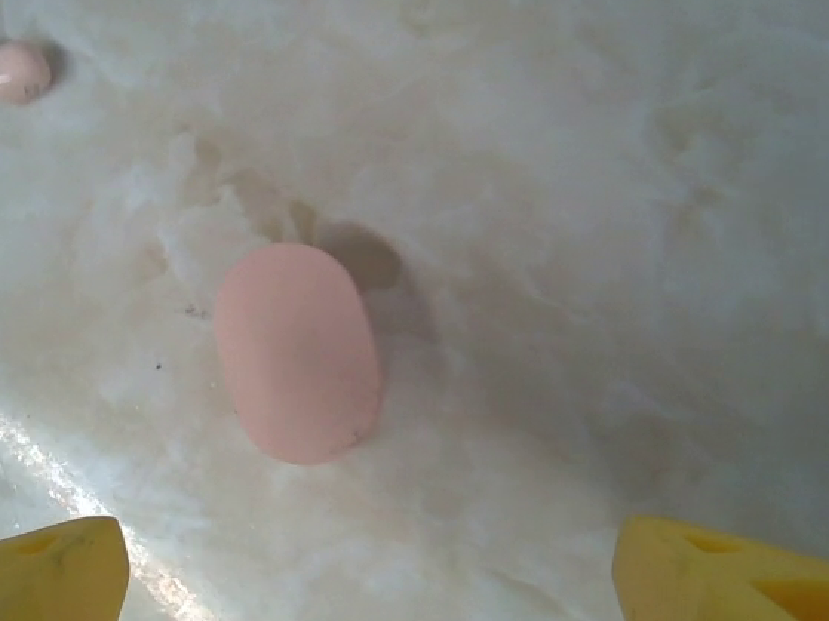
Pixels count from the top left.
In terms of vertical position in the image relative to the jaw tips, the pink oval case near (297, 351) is further up.
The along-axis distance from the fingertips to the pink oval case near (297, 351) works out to 3.4 inches.
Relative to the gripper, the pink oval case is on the left.
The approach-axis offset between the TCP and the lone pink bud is 4.8 inches.
